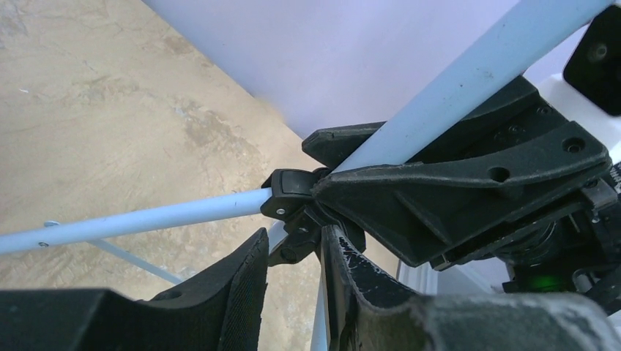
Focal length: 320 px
the spot at pixel (302,69) observed depth: 57.3 cm
the spot at pixel (413,91) observed depth: 53.4 cm
the spot at pixel (266,23) observed depth: 54.7 cm
the spot at pixel (378,229) observed depth: 15.8 cm
the spot at pixel (471,235) observed depth: 15.5 cm
the spot at pixel (309,115) observed depth: 62.1 cm
Euclidean the spot at pixel (309,115)–the spot at pixel (294,83): 6.7 cm
the spot at pixel (294,83) depth value: 59.3 cm
